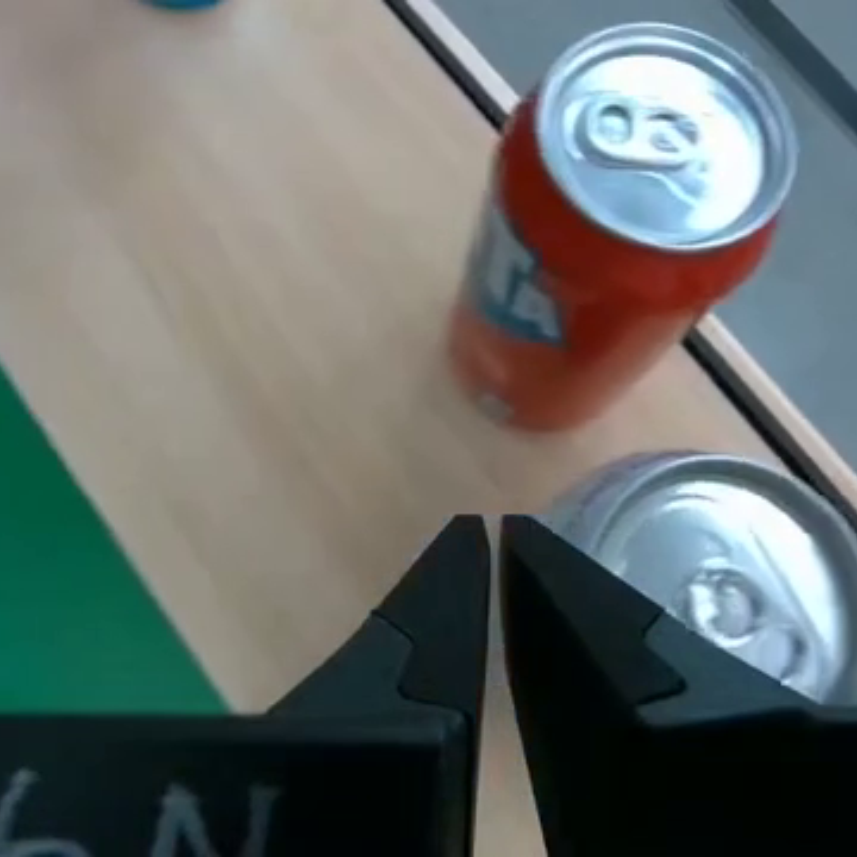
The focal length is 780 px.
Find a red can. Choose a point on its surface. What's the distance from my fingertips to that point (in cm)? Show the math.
Where the fingertips would meet: pixel (507, 557), depth ~ 10.9 cm
Red can: pixel (615, 227), depth ~ 15.2 cm
Ahead = object depth - fingertip depth = 15.2 - 10.9 = 4.3 cm
Right of the fingertips ~ 2.5 cm
Down from the fingertips ~ -5.7 cm
Straight-line distance = sqrt(ahead**2 + right**2 + down**2) = sqrt(4.3**2 + 2.5**2 + (-5.7)**2) = 7.6 cm
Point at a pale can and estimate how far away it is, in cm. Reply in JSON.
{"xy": [722, 572], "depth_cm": 13.5}
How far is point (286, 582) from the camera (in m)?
0.246
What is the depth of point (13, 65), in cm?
28.8
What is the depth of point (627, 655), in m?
0.067
